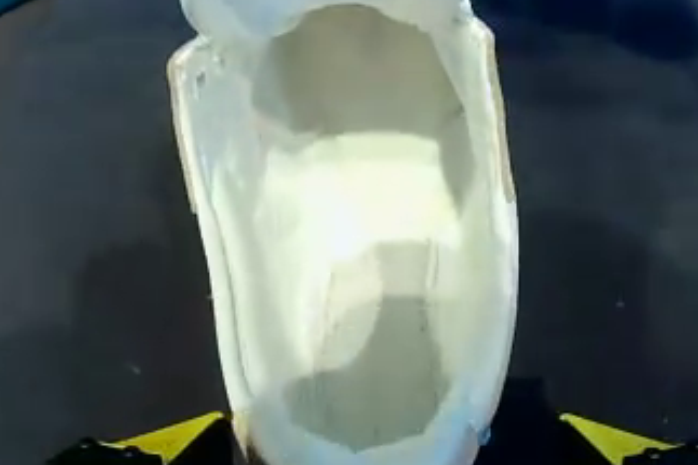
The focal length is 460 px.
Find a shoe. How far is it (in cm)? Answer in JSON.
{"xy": [346, 193], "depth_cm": 20.2}
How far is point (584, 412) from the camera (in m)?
0.19
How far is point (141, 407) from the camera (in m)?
0.19
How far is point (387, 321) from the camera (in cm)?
19.5
